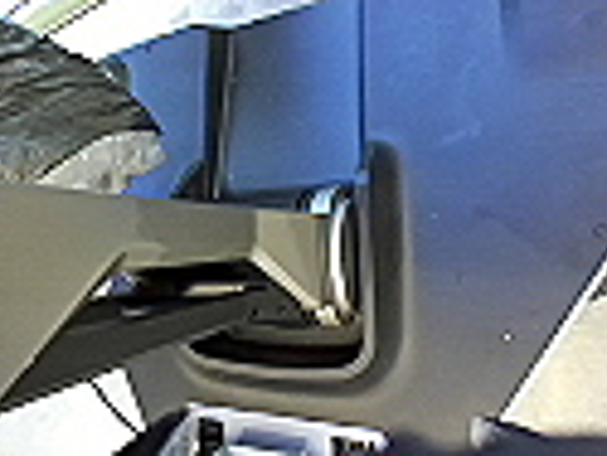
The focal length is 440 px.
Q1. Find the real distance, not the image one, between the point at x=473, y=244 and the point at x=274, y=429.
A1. 24.7 centimetres

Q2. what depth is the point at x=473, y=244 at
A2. Looks like 37.8 centimetres.

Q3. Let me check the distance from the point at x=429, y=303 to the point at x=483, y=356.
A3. Roughly 5.9 centimetres in a straight line.

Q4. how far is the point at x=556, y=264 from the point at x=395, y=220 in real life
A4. Approximately 12.8 centimetres.

